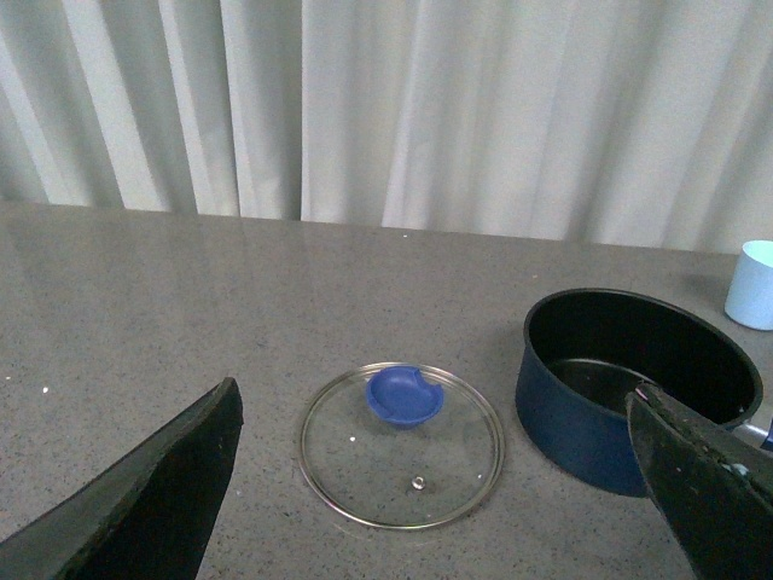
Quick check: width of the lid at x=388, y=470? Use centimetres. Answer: about 11.8 centimetres
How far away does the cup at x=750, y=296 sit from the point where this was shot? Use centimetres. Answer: about 53.2 centimetres
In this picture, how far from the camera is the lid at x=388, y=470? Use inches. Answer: about 14.7 inches
